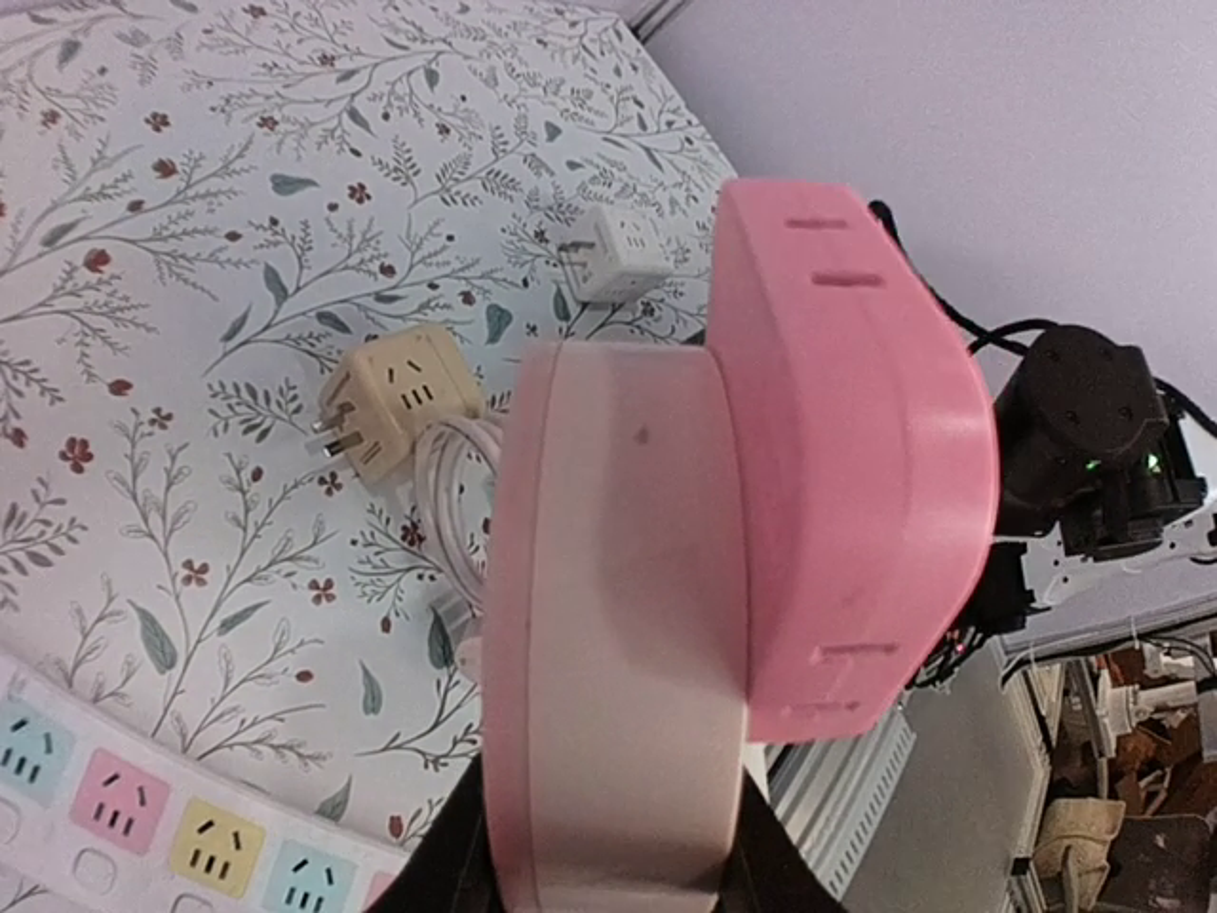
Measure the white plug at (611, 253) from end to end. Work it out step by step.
Physical size ≈ 7.2 cm
Opposite edges: (566, 272), (658, 235)
Apparent size = √((658 − 566)² + (272 − 235)²) = 99 px
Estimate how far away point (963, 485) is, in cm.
4.5
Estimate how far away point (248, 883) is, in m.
0.191
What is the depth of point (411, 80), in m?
0.438
